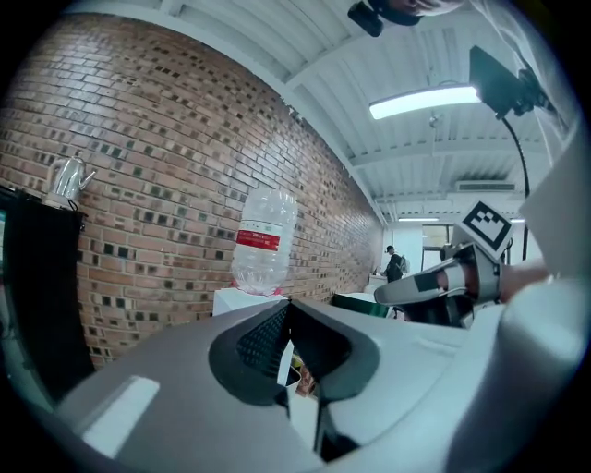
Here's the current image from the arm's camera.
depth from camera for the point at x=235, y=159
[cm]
Approx. 74.9 centimeters.
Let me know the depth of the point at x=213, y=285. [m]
Approx. 0.685 meters.
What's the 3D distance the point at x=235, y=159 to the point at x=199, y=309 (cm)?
Approx. 88.2 centimeters.
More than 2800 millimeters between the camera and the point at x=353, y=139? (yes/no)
No.
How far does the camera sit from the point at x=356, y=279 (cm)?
Approx. 238.5 centimeters.
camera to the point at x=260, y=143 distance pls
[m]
Approx. 0.873 meters.
